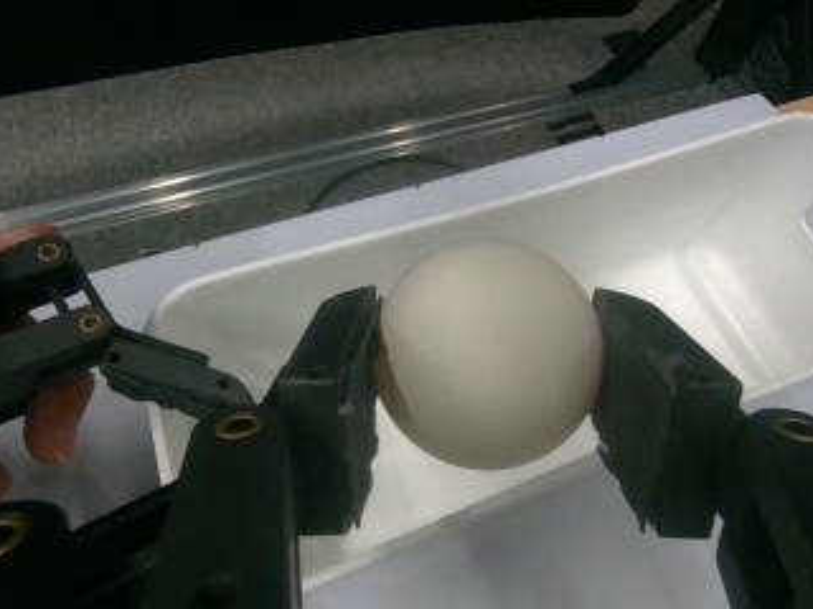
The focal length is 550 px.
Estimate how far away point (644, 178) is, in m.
0.219
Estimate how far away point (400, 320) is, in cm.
9.1
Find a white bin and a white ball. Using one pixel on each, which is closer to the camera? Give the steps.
White bin: pixel (765, 242), depth ~ 26.7 cm
White ball: pixel (489, 353), depth ~ 8.5 cm
Compare the depths: 8.5 < 26.7
Closer: white ball
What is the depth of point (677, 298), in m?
0.288
